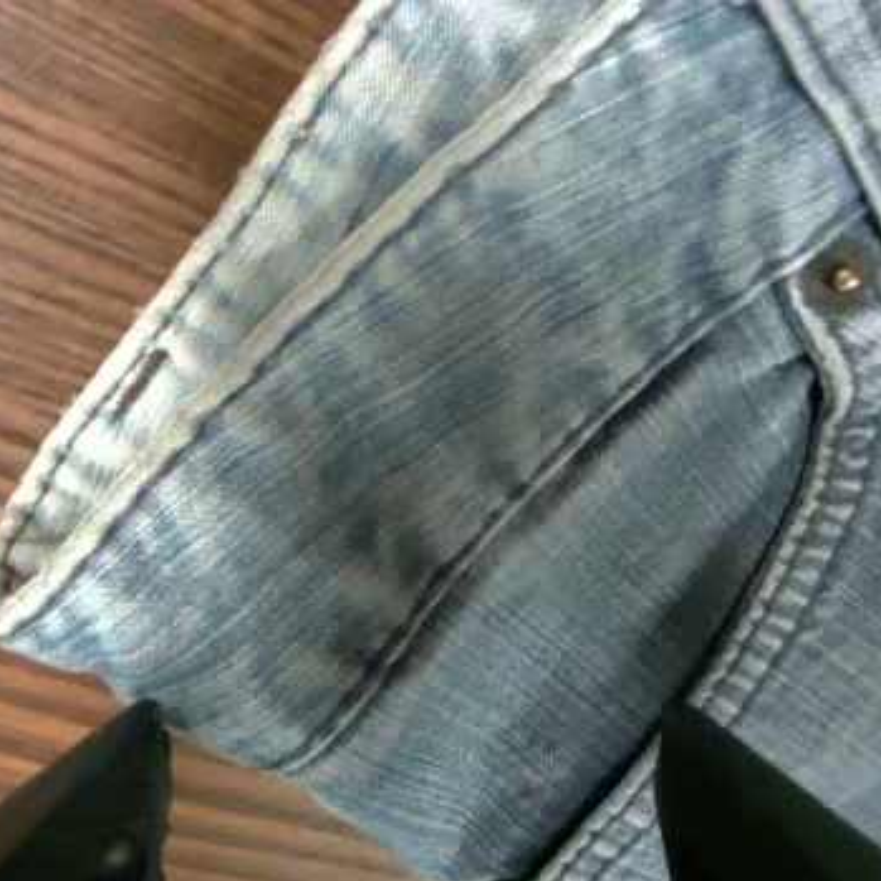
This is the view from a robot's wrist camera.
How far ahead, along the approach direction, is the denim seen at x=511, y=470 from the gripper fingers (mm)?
18mm
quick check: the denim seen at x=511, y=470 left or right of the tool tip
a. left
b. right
b. right
